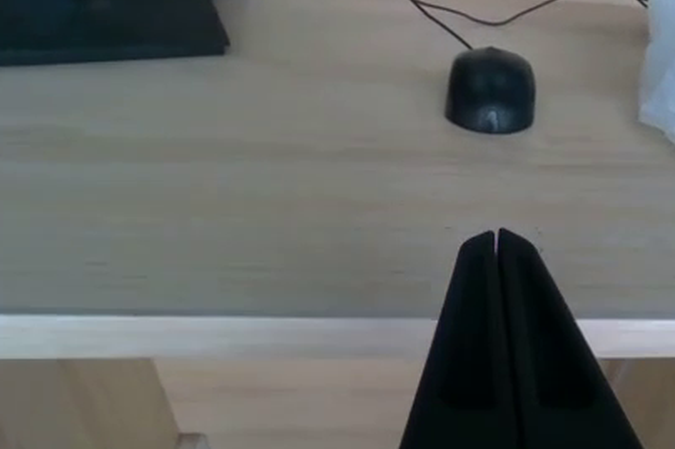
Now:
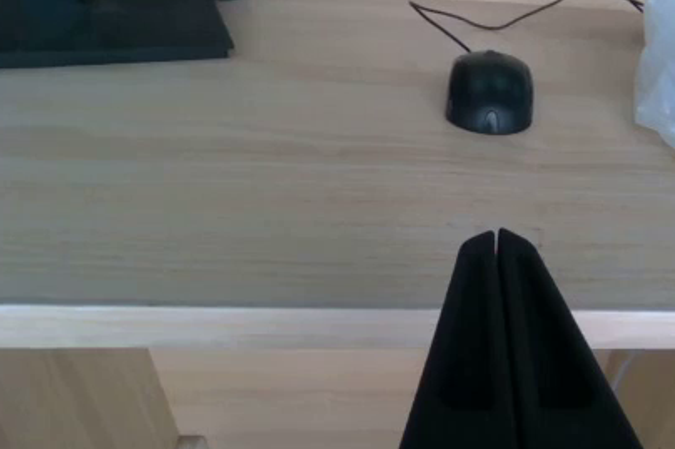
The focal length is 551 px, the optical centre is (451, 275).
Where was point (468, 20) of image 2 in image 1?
[468, 16]
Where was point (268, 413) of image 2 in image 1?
[268, 411]
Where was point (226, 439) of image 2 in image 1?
[226, 438]
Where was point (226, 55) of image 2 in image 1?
[222, 52]
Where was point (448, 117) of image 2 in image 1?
[448, 116]
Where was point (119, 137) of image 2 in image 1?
[110, 137]
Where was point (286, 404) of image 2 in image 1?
[286, 403]
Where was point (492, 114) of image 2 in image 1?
[492, 113]
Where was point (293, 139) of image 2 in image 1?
[288, 139]
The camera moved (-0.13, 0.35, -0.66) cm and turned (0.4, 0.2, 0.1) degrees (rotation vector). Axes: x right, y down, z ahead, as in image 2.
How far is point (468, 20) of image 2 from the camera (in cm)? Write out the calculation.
Match in image 1: (468, 16)
Lens distortion: small
Without the rotation = (468, 16) rotated by (-0.4, -0.2, -0.1) degrees = (466, 21)
Parallax in x = 466 - 468 = -2 px, too small to triangulate
Depth by eye: about 49.3 cm
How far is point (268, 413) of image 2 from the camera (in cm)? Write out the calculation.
Match in image 1: (268, 411)
Lens distortion: small
Without the rotation = (268, 411) rotated by (-0.4, -0.2, -0.1) degrees = (266, 416)
Parallax in y = 416 - 413 = 3 px, too small to triangulate
Depth by eye: about 90.9 cm
